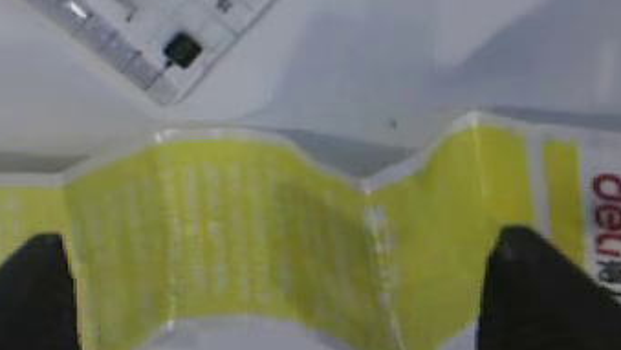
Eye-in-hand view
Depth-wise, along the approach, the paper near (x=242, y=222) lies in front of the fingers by 0.030 meters.
